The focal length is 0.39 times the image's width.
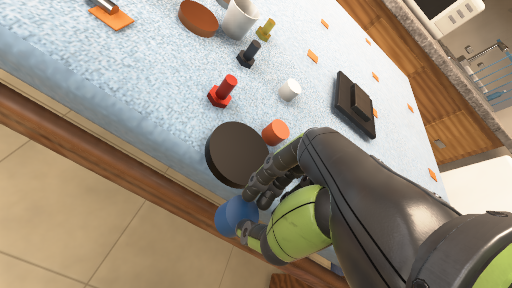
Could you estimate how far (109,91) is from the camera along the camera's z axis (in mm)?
230

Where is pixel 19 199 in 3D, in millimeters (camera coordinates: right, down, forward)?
(-767, 180, 680)

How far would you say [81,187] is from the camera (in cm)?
78.0

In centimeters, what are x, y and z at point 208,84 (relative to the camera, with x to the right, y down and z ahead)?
(-7.1, -8.9, 31.2)

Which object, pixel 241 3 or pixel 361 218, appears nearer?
pixel 361 218

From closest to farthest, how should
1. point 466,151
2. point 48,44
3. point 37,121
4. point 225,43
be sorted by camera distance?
point 48,44 < point 37,121 < point 225,43 < point 466,151

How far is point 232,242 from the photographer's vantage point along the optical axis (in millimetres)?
369

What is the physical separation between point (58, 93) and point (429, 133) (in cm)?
259.8

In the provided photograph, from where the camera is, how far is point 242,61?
0.369 m

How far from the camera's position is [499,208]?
1.036 meters

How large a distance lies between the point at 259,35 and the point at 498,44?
8.837ft

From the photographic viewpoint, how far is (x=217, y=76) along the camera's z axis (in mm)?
330

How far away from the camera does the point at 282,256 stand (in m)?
0.111

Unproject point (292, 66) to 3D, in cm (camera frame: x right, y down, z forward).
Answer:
(8.4, -17.8, 48.0)

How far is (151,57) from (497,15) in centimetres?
349.7

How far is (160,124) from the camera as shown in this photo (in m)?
0.247

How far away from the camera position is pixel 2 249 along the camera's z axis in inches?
24.33

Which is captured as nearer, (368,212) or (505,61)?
(368,212)

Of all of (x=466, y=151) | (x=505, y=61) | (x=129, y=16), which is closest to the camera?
(x=129, y=16)

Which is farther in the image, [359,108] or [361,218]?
[359,108]

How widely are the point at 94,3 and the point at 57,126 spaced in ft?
0.516

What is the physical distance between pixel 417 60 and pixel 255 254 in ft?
6.345

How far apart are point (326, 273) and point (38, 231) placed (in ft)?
2.879
